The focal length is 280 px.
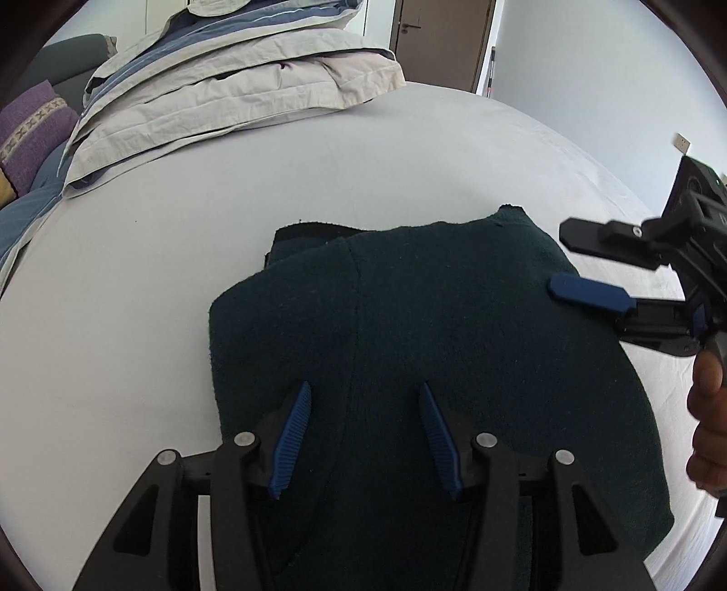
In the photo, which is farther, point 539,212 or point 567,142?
point 567,142

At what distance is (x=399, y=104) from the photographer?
1.723ft

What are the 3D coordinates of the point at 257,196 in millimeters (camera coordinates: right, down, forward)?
(-104, -116, 246)

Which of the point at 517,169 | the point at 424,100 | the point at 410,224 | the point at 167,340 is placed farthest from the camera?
the point at 424,100

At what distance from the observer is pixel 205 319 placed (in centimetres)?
15.9

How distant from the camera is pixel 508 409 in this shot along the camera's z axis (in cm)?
11.2

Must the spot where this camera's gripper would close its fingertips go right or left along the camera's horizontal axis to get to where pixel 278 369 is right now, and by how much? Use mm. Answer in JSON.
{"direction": "left", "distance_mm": 37}

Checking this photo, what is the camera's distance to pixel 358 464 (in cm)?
9.9

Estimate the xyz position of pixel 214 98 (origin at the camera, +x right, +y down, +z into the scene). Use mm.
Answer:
(-267, -385, 334)

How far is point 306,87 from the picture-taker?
0.373 meters

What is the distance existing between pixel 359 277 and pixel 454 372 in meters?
0.066

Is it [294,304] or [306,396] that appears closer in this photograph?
[306,396]

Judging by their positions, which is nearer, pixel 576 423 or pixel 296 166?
pixel 576 423

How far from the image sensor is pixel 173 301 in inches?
6.50

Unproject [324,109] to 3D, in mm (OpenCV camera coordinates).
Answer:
(-72, -382, 417)

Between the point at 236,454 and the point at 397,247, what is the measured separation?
13.3 cm

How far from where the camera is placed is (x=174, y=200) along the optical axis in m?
0.245

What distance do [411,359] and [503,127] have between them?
72.1cm

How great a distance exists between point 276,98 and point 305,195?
31.0 centimetres

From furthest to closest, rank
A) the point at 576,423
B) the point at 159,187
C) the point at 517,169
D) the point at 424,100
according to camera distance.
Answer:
the point at 424,100 → the point at 517,169 → the point at 159,187 → the point at 576,423

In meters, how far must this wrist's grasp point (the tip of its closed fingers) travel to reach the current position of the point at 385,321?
0.033

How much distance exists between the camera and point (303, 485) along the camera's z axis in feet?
0.304

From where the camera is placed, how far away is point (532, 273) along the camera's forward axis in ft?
0.516

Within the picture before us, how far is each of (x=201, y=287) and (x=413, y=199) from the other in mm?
206

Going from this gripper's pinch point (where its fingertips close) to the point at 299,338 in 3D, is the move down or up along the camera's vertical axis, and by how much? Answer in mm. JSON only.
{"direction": "up", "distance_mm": 24}

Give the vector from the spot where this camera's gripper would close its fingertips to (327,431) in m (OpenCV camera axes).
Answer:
(-0.014, 0.013, -0.025)

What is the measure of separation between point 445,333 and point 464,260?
0.177 ft
